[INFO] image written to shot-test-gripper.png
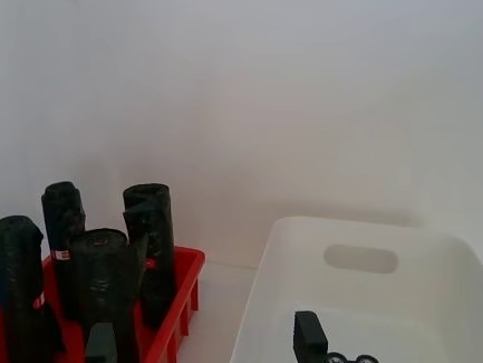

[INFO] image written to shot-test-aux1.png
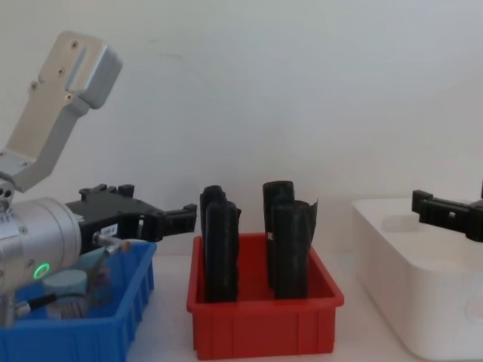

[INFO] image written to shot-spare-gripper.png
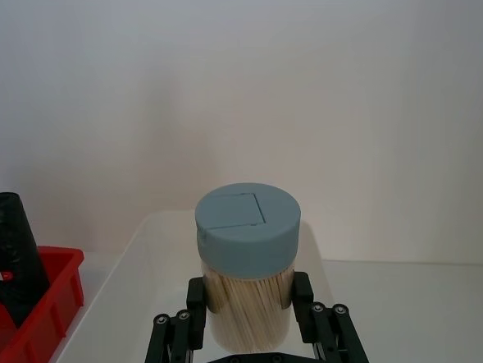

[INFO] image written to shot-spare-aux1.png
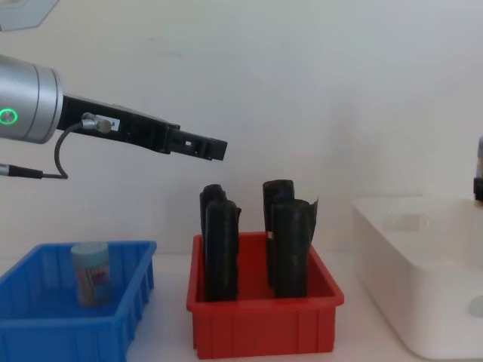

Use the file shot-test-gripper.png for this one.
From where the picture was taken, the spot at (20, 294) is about 36 centimeters away.
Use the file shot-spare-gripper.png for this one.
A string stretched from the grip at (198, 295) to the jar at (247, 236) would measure 4 centimeters.
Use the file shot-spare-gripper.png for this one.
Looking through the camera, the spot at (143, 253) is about 35 centimeters away.
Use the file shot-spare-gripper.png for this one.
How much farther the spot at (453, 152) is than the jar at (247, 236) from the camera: 30 centimeters.
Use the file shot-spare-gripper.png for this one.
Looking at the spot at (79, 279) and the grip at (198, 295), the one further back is the spot at (79, 279).
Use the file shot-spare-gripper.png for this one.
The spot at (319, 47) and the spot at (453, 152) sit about 23 centimeters from each other.
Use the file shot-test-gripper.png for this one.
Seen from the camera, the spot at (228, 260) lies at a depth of 63 centimeters.
